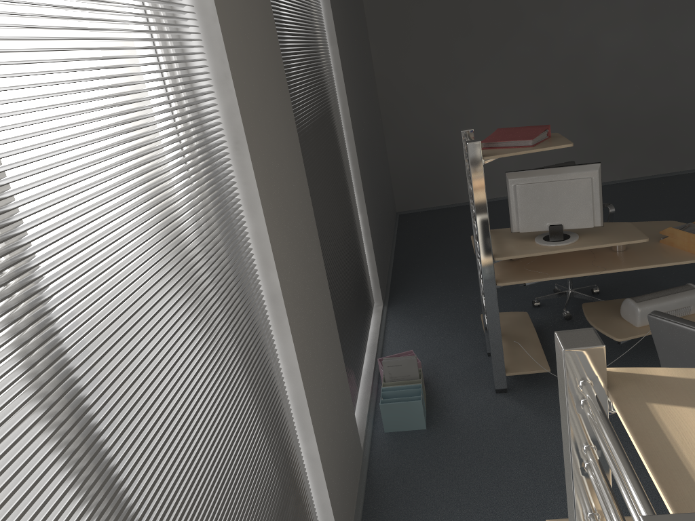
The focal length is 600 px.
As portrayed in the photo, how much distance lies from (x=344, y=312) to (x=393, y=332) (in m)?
1.14

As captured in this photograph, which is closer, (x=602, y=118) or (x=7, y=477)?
(x=7, y=477)

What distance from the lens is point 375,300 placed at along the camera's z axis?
5.21m

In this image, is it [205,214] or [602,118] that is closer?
[205,214]

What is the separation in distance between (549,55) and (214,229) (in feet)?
21.6

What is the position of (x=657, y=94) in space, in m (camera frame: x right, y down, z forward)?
(3.74, -2.00, 7.26)

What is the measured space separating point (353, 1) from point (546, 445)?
15.7ft

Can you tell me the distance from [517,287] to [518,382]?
1.52 m

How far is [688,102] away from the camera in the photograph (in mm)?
7248

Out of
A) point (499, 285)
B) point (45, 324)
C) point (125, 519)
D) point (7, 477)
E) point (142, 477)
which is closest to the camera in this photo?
point (7, 477)

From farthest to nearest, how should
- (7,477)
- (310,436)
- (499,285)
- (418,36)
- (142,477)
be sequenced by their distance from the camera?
(418,36)
(499,285)
(310,436)
(142,477)
(7,477)

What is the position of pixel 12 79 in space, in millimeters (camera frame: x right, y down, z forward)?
(-661, -358, 1187)

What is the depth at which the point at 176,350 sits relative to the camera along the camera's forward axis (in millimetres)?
1454

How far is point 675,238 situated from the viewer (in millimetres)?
3492

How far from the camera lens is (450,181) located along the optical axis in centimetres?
790

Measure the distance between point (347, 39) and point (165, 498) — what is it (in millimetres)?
4570

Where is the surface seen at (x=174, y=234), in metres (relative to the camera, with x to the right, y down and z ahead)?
(-0.44, -0.07, 1.54)

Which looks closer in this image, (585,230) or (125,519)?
(125,519)

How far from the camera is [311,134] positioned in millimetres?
3437

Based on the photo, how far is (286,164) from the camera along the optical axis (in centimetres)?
250

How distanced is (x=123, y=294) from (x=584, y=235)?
9.61 feet

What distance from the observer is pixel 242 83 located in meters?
2.05

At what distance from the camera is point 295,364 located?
7.49ft
